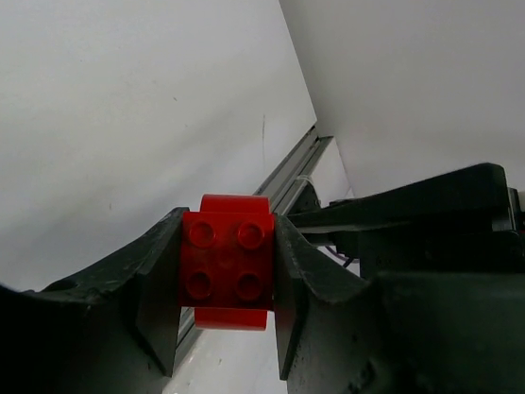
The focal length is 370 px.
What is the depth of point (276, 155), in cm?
62.1
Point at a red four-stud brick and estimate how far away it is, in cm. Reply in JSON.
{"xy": [227, 265], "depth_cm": 12.1}
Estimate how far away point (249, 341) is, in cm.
47.9
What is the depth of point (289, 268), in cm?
8.8
